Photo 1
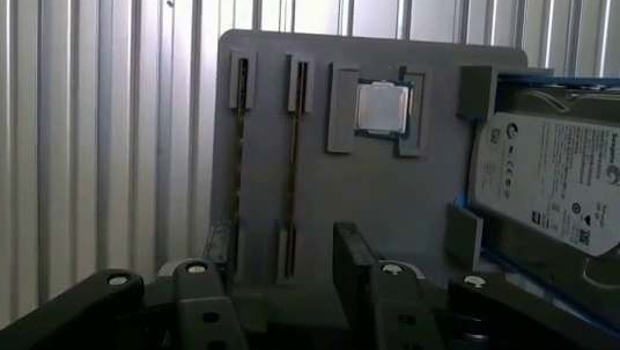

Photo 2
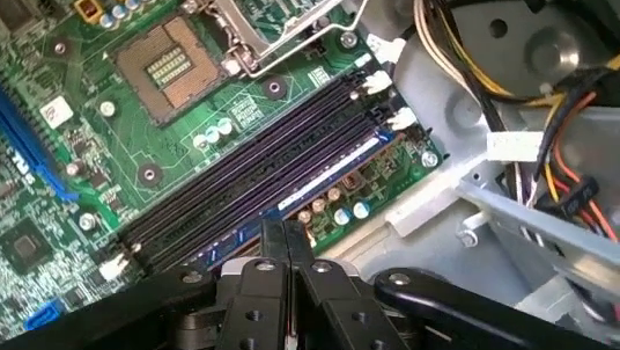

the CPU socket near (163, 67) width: 3.9 centimeters
